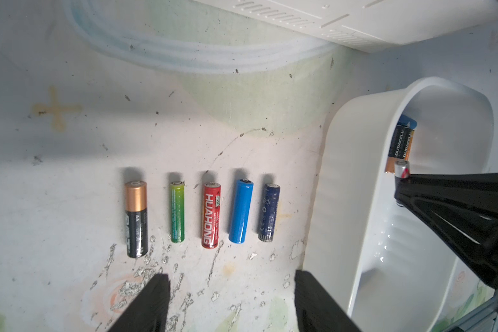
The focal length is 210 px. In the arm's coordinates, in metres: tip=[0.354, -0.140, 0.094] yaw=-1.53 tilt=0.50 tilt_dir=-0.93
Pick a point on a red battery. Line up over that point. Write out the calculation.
Red battery: at (211, 201)
Spot straight below the gripper: (189, 200)
Error right in the picture ≈ 0.014 m
Error up in the picture ≈ 0.002 m
Picture right, in the arm's axes = (cos(yaw), sin(yaw)) = (cos(-1.53), sin(-1.53)) = (0.041, -0.999)
Picture up, in the arm's axes = (-sin(yaw), cos(yaw)) = (0.999, 0.041)
Move = error right · picture right + error up · picture up = 0.014 · (0.041, -0.999) + 0.002 · (0.999, 0.041) = (0.003, -0.014) m
Target = tip + move = (0.354, -0.140) + (0.003, -0.014) = (0.357, -0.154) m
Length of the move = √(0.003² + (-0.014)²) = 0.014 m
Lined up before the move (within 0.02 m)? 0.014 < 0.02, so yes
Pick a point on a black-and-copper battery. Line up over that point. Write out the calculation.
Black-and-copper battery: at (136, 231)
Spot straight below the gripper: (189, 200)
Error right in the picture ≈ -0.038 m
Error up in the picture ≈ -0.008 m
Picture right, in the arm's axes = (cos(yaw), sin(yaw)) = (cos(-1.53), sin(-1.53)) = (0.041, -0.999)
Picture up, in the arm's axes = (-sin(yaw), cos(yaw)) = (0.999, 0.041)
Move = error right · picture right + error up · picture up = -0.038 · (0.041, -0.999) + (-0.008) · (0.999, 0.041) = (-0.010, 0.038) m
Target = tip + move = (0.354, -0.140) + (-0.010, 0.038) = (0.344, -0.102) m
Length of the move = √((-0.010)² + 0.038²) = 0.039 m
Lined up before the move (within 0.02 m)? 0.039 ≥ 0.02, so no
